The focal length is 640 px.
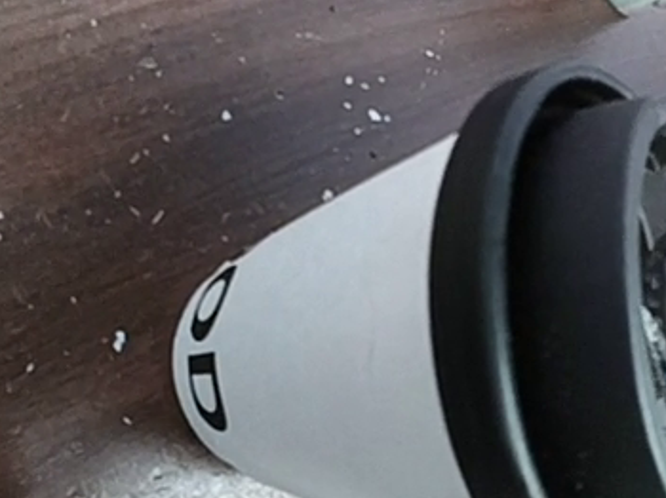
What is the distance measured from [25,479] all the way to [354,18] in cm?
18.6

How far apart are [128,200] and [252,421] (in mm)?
71

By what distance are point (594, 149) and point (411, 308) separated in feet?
0.103

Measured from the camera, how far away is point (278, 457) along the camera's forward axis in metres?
0.119

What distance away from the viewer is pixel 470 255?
0.237 ft

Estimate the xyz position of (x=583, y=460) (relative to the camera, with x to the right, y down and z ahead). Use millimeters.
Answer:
(29, 25, 69)

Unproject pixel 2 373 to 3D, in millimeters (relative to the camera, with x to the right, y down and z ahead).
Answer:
(-76, 27, 131)

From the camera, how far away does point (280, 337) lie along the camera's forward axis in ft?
0.359

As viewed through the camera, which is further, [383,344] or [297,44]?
[297,44]

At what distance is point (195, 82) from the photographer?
0.589 feet

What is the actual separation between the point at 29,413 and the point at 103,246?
0.045 m

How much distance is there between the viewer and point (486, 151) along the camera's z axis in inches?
3.00

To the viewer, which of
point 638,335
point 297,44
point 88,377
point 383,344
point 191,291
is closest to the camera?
point 638,335

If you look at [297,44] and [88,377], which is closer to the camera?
[88,377]

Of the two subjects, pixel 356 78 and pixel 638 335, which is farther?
pixel 356 78

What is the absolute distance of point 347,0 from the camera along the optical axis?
0.745 ft

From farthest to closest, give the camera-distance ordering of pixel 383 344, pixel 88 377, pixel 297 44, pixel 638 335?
pixel 297 44 > pixel 88 377 > pixel 383 344 > pixel 638 335

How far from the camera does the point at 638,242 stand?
0.068 meters

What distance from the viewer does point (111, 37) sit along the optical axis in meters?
0.164

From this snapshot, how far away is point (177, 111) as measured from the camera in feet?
0.571

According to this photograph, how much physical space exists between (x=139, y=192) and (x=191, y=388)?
0.053 m

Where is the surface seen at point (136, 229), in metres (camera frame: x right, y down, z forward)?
(-0.051, -0.005, 0.160)

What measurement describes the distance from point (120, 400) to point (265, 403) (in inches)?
2.04
